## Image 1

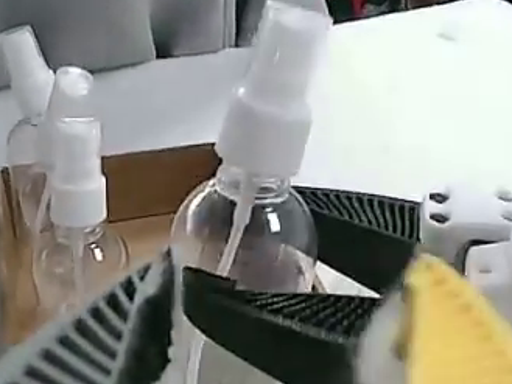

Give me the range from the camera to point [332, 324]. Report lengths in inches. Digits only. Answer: 7.0
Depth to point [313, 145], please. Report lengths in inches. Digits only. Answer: 21.9
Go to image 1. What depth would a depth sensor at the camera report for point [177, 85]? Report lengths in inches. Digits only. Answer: 24.7
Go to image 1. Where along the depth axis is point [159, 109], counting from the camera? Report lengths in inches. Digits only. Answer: 23.2
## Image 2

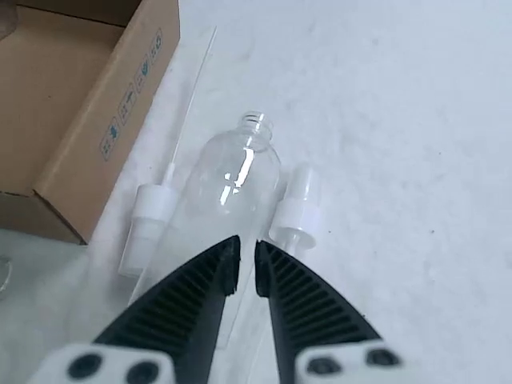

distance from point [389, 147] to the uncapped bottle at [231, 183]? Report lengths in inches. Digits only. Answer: 4.3
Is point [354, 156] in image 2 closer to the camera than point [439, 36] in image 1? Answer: Yes
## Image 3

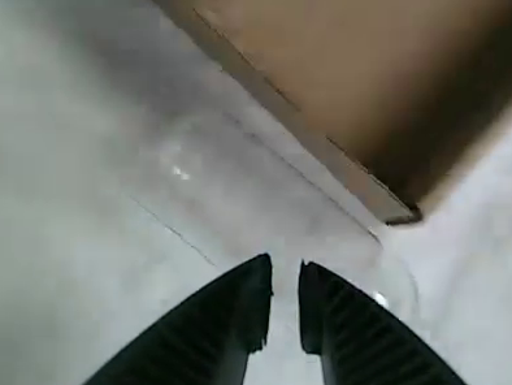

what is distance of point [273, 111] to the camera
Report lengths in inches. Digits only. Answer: 9.2
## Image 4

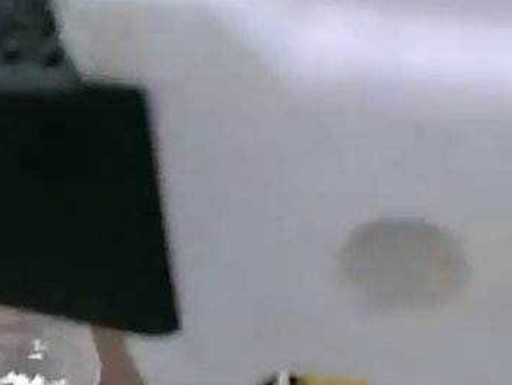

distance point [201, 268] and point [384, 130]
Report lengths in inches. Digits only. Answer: 0.9
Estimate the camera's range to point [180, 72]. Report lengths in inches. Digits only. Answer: 2.2
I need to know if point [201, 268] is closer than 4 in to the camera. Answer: Yes
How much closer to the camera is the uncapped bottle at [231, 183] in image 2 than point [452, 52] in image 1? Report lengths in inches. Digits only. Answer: 19.8
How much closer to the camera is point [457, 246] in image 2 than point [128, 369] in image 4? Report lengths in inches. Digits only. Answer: 1.4
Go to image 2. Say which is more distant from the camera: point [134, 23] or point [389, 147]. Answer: point [389, 147]
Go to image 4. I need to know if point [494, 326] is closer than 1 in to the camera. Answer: No
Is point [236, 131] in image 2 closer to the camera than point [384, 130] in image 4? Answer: No
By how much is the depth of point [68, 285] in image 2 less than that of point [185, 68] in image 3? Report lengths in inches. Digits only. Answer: 2.8
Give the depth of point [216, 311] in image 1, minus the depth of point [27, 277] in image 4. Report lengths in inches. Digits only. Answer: 4.8
